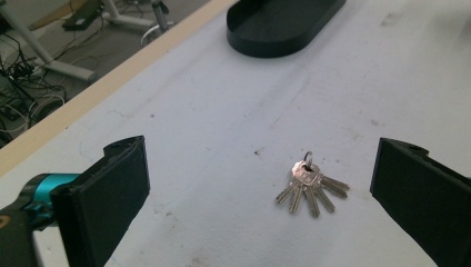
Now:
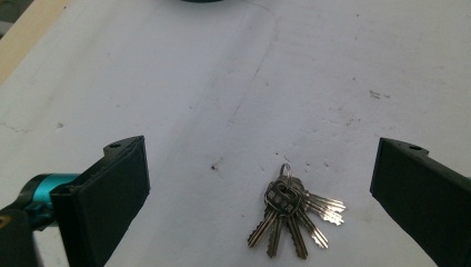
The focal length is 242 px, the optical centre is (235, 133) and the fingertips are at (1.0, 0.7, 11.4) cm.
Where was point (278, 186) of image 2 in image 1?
[302, 165]
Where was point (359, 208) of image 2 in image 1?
[360, 190]
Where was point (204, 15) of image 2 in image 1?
[260, 65]
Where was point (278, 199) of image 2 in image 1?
[300, 173]
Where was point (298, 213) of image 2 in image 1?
[314, 185]
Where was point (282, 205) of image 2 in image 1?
[304, 177]
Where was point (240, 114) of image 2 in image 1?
[278, 123]
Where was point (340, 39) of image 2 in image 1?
[352, 88]
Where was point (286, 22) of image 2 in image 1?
[315, 75]
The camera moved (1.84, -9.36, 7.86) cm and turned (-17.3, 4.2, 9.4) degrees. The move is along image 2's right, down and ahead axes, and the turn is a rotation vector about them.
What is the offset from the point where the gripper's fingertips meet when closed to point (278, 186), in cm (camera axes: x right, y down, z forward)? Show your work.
Same point in image 1: (302, 165)
Lens distortion: small
Without the rotation = (302, 165) rotated by (17.3, -4.2, -9.4) degrees = (282, 82)
Shift in y = 82 - 186 = -104 px
Pixels from centre = 82 - 133 = -51 px
Depth = (focal length * move down - pixels from centre * move ahead) / shift = (242 * (-9.36) - (-51) * 7.86) / (-104) = (-2265.12 - (-400.86)) / (-104) = -1864.26 / (-104) = 17.9 cm
Right of the camera = (x - centre x) * depth / focal length = (278 - 235) * 17.9 / 242 = 3.2 cm
Down from the camera = (y - centre y) * depth / focal length = (186 - 133) * 17.9 / 242 = 3.9 cm
From the fingertips = (right, down, depth) - fingertips = (3.2, 3.9, 17.9) - (1.0, 0.7, 11.4) = (2.2, 3.2, 6.5) cm
If I closed now, would that point be between the fingertips? no
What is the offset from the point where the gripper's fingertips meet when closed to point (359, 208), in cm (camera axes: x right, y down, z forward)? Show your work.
Same point in image 1: (360, 190)
Lens distortion: small
Without the rotation = (360, 190) rotated by (17.3, -4.2, -9.4) degrees = (338, 97)
Shift in y = 97 - 208 = -111 px
Pixels from centre = 97 - 133 = -36 px
Depth = (focal length * move down - pixels from centre * move ahead) / shift = (242 * (-9.36) - (-36) * 7.86) / (-111) = (-2265.12 - (-282.96)) / (-111) = -1982.16 / (-111) = 17.9 cm
Right of the camera = (x - centre x) * depth / focal length = (359 - 235) * 17.9 / 242 = 9.2 cm
Down from the camera = (y - centre y) * depth / focal length = (208 - 133) * 17.9 / 242 = 5.5 cm
From the fingertips = (right, down, depth) - fingertips = (9.2, 5.5, 17.9) - (1.0, 0.7, 11.4) = (8.2, 4.8, 6.5) cm
If I closed now, would that point be between the fingertips? no
